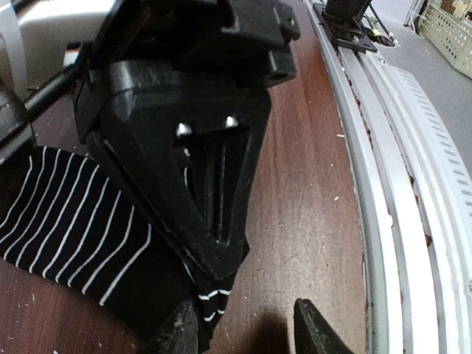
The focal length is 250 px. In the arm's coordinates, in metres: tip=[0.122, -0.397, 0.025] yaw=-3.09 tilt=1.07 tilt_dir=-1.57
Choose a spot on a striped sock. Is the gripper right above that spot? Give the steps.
Striped sock: at (72, 231)
Spot straight below the gripper: (242, 314)
Error right in the picture ≈ -0.094 m
Error up in the picture ≈ 0.031 m
Picture right, in the arm's axes = (cos(yaw), sin(yaw)) = (cos(-3.09), sin(-3.09)) = (-0.999, -0.052)
Picture up, in the arm's axes = (-sin(yaw), cos(yaw)) = (0.052, -0.999)
Move = error right × picture right + error up × picture up = -0.094 × (-0.999, -0.052) + 0.031 × (0.052, -0.999) = (0.096, -0.026) m
Target = tip + move = (0.122, -0.397) + (0.096, -0.026) = (0.218, -0.423) m
Length of the move = √(0.096² + (-0.026)²) = 0.099 m
Lined up (within 0.02 m)? 0.099 ≥ 0.02, so no
